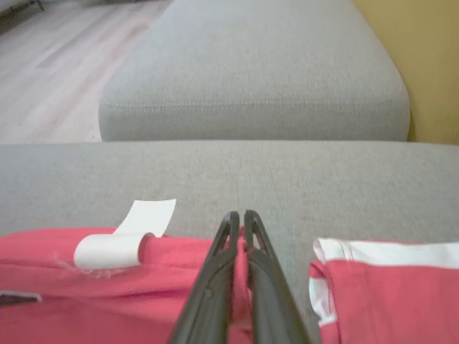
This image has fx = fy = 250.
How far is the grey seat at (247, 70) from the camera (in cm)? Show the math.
Physical size ≈ 49.9 cm
Endpoints: (117, 70), (397, 70)
Size in the image = 397 - 117 = 280 px
Distance from the camera = focal length * physical size / size in the image = 250 * 49.9 / 280 = 44.6 cm
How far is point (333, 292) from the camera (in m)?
0.120
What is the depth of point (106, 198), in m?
0.227
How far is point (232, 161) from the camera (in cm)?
25.9
